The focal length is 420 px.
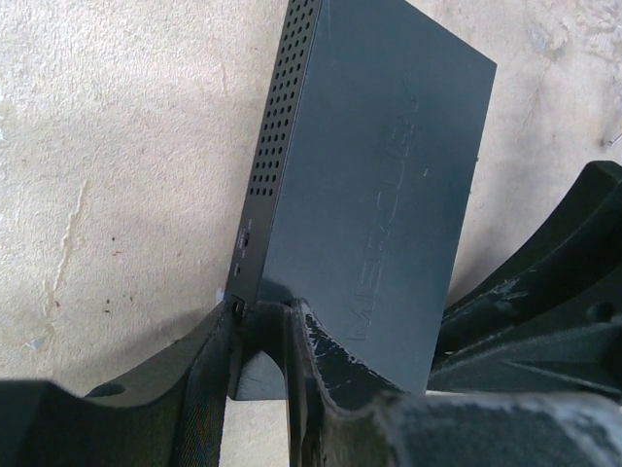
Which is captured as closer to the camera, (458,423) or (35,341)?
(458,423)

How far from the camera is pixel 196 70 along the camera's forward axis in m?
0.146

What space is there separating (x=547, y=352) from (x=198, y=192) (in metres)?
0.161

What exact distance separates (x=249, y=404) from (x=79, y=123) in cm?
12.5

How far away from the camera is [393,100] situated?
6.46 inches

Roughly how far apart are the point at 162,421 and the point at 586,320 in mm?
176

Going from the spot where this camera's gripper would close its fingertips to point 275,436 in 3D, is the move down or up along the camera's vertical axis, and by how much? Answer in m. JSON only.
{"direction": "down", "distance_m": 0.064}

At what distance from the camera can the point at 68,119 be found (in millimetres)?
125

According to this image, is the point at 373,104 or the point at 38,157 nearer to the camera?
the point at 38,157

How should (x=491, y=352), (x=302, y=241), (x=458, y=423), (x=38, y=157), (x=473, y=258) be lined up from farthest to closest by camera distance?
(x=473, y=258)
(x=491, y=352)
(x=302, y=241)
(x=38, y=157)
(x=458, y=423)

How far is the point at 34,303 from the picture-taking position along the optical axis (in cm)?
12.5

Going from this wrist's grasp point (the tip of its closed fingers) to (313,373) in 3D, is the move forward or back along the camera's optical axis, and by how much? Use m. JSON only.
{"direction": "back", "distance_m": 0.064}

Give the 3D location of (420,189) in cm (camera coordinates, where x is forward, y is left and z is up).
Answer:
(17.8, -4.6, 1.8)

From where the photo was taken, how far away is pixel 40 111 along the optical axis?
0.121m

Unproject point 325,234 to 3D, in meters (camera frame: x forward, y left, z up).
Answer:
(0.155, -0.005, -0.001)

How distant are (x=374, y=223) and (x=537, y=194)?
16.5 cm

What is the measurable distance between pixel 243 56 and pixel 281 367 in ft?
0.378

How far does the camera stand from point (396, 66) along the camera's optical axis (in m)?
0.163

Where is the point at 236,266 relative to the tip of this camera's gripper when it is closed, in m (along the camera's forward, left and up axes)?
(0.010, 0.011, 0.013)

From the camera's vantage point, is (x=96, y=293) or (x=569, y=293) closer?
(x=96, y=293)

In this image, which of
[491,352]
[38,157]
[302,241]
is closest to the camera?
[38,157]

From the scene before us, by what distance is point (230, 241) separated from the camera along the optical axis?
161 mm

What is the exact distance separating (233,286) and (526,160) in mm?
206

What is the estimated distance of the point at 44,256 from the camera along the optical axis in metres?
0.125

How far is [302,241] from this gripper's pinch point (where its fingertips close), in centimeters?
2.7

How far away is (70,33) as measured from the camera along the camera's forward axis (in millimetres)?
123

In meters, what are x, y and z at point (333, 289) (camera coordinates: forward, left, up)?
(0.160, -0.008, -0.021)
